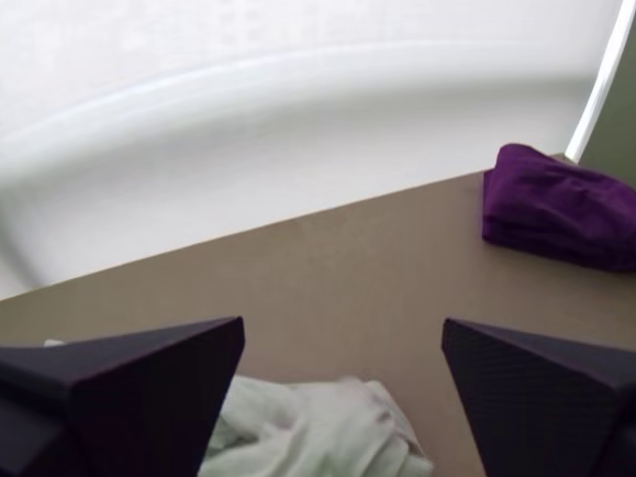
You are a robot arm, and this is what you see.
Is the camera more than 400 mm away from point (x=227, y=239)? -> Yes.
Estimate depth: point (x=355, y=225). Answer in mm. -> Around 538 mm.
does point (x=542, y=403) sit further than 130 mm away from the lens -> No.
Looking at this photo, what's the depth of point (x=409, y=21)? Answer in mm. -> Around 460 mm.
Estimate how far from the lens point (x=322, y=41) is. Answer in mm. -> Around 442 mm.
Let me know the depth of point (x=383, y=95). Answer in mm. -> Around 539 mm.
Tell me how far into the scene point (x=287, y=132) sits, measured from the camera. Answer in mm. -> Around 524 mm.
